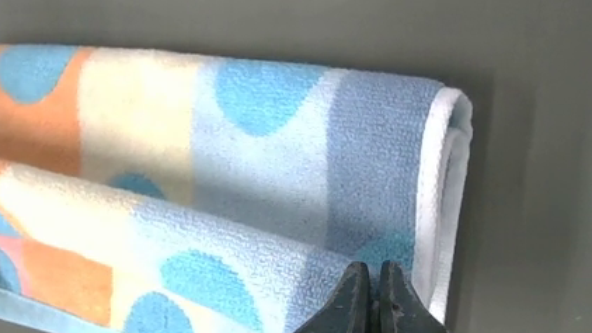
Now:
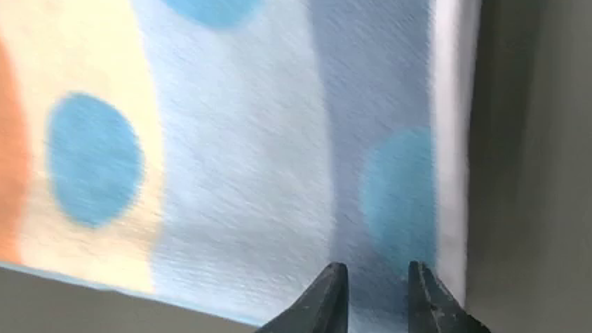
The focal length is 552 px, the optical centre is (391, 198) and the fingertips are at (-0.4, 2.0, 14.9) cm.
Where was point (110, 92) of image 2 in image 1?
[156, 167]
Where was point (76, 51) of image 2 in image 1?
[138, 135]
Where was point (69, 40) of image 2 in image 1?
[135, 127]
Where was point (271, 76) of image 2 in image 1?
[291, 177]
